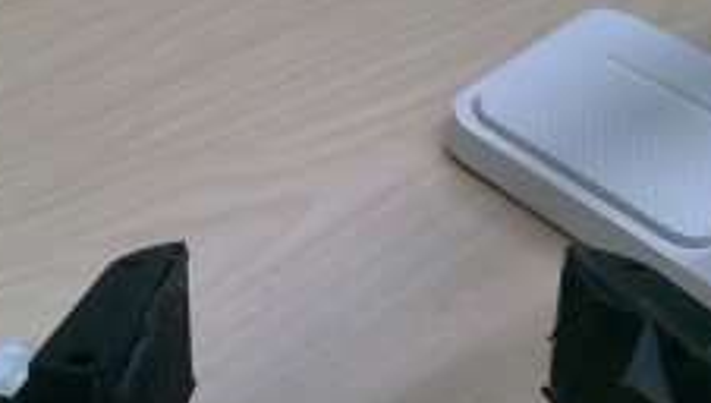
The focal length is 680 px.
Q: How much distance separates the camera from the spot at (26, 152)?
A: About 23.1 centimetres.
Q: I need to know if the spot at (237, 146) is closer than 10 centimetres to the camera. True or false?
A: False.
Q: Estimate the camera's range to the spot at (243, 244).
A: About 21.4 centimetres.
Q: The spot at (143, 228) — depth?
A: About 21.4 centimetres.
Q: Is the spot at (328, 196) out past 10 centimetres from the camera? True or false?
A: True.
